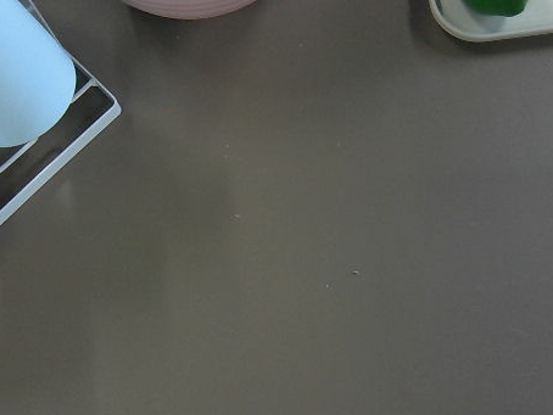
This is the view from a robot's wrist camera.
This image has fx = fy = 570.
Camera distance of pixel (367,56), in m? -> 0.427 meters.
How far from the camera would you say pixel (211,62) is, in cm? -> 42.3 centimeters.
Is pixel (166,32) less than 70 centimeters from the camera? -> Yes.
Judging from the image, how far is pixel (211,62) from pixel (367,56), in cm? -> 11.5 centimeters.
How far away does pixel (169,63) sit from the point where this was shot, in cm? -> 42.2 centimeters.
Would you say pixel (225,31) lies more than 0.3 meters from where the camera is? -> Yes.
